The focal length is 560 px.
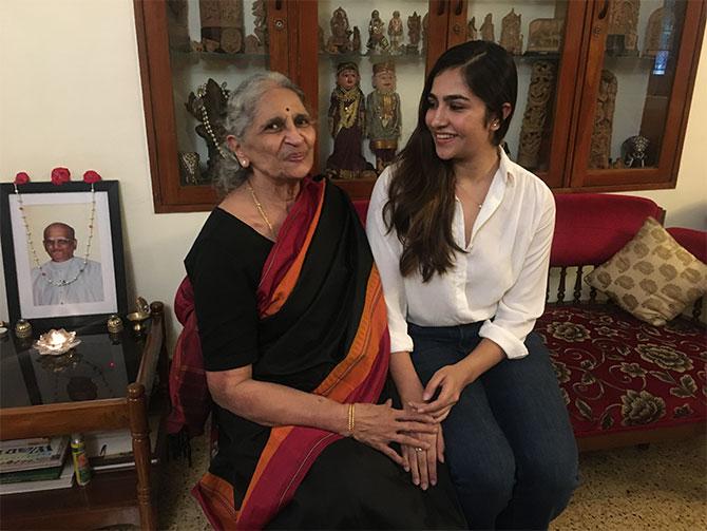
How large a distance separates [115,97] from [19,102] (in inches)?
10.9

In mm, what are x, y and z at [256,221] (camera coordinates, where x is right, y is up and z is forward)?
(-223, 102, 1287)

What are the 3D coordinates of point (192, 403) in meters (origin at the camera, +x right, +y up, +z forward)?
(-0.42, -0.36, 1.45)

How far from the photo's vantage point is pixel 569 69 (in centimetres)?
204

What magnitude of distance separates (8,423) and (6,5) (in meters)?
1.18

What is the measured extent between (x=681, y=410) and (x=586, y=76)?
1.20m

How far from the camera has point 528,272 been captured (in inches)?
57.2

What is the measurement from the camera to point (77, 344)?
167cm

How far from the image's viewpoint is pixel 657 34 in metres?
2.18

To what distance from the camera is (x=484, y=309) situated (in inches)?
57.9

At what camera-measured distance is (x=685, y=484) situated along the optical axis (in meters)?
1.81

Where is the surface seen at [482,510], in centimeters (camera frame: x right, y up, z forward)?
(29, -55, 125)

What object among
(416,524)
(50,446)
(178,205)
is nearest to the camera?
(416,524)

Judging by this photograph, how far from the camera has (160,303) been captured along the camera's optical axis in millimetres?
1897

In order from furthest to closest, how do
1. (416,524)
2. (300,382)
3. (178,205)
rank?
(178,205) → (300,382) → (416,524)

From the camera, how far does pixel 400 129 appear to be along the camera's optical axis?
2.07 metres

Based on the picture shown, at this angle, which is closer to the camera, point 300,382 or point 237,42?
point 300,382

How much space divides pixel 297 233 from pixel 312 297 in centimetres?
15

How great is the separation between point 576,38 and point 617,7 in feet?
0.72

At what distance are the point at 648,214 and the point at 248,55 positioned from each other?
1590 millimetres

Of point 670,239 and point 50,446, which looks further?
point 670,239

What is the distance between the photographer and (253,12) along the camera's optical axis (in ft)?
5.88
